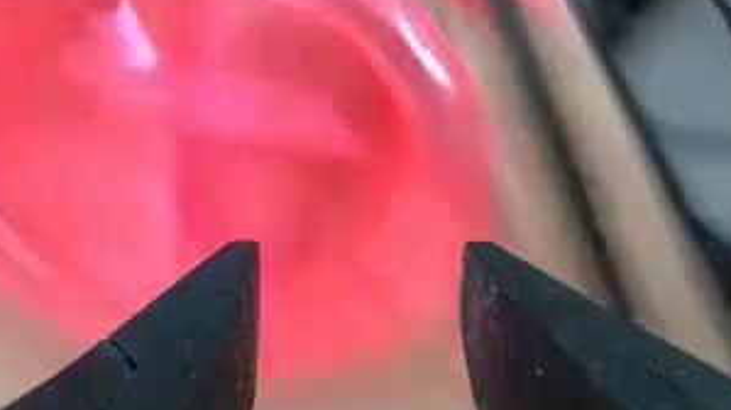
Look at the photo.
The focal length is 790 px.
Q1. Give a pixel on the pink-red plate, and its distance along the optical axis in millimeters.
A1. 172,113, 220 mm

Q2. Camera-to-surface at 597,318 range (millimeters)?
A2. The camera's distance to the surface at 597,318 comes out to 83 mm.

